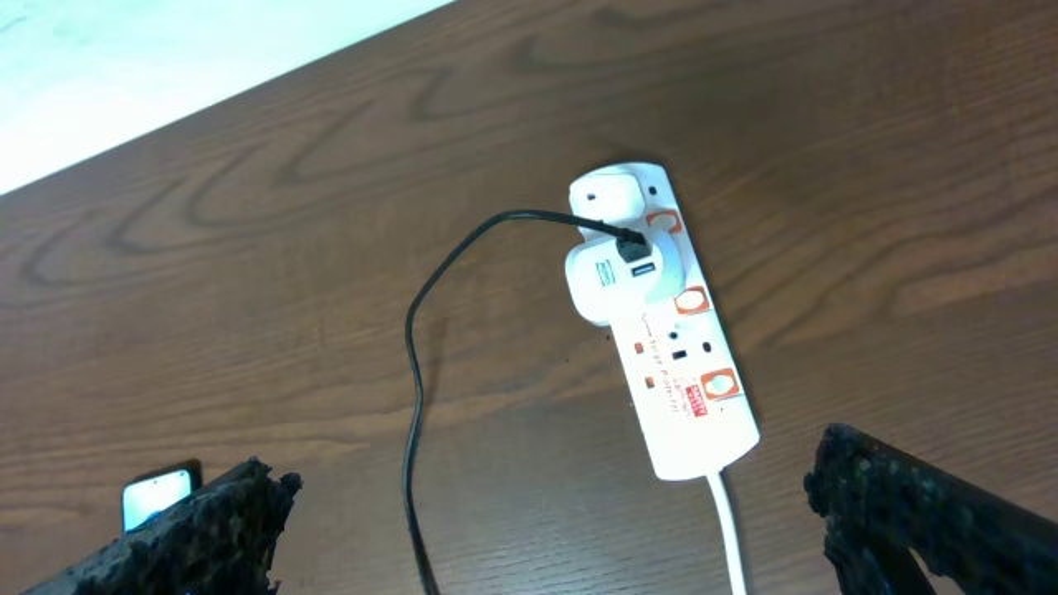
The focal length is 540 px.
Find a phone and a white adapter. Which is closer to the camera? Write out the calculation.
Phone: pixel (159, 488), depth ≈ 43.7 cm
White adapter: pixel (637, 286), depth ≈ 31.6 cm
Compare the depths: 31.6 < 43.7
Answer: white adapter
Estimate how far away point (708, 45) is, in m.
0.400
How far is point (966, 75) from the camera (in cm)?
35.0
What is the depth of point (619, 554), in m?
0.343
